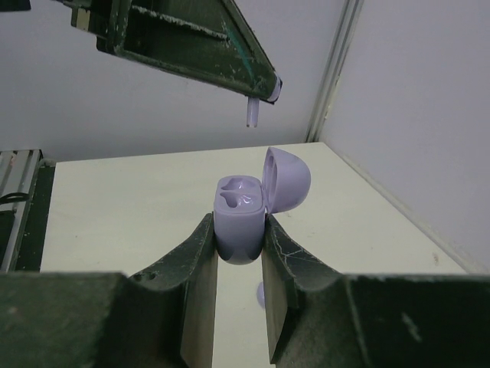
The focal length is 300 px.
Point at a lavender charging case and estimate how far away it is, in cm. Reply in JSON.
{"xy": [243, 199], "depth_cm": 11.9}
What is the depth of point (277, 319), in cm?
8.4
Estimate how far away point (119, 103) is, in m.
0.671
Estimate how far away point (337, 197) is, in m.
0.680
